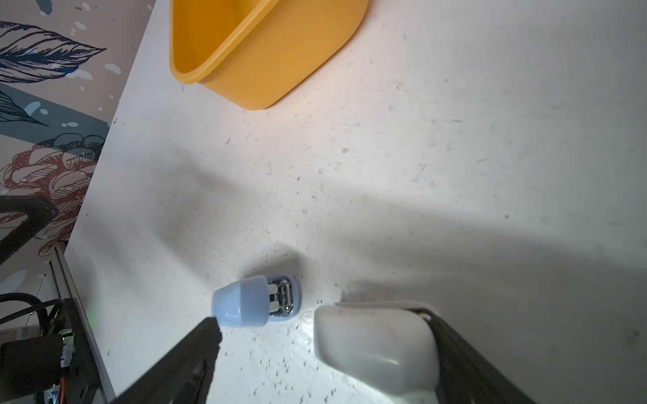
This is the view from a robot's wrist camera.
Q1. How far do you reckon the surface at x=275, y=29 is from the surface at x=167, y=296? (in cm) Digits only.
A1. 24.9

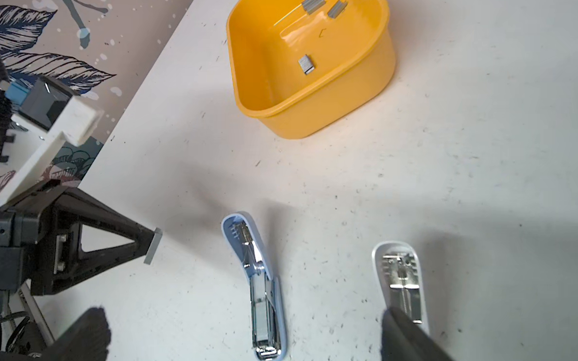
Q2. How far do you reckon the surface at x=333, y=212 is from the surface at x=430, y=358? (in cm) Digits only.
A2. 21.4

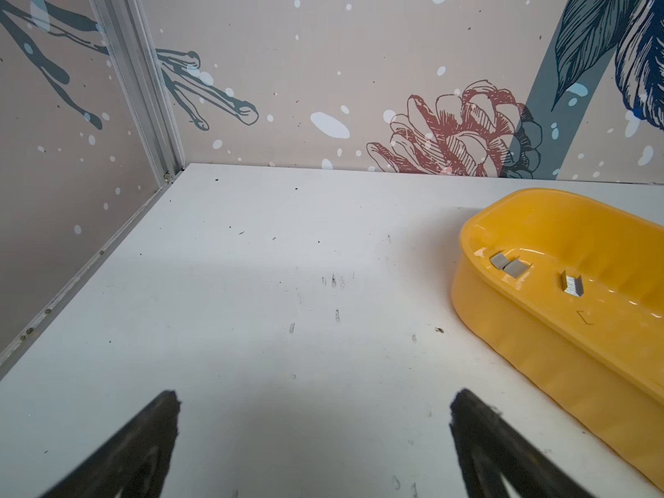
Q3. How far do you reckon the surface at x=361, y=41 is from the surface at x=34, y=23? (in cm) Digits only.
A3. 35.7

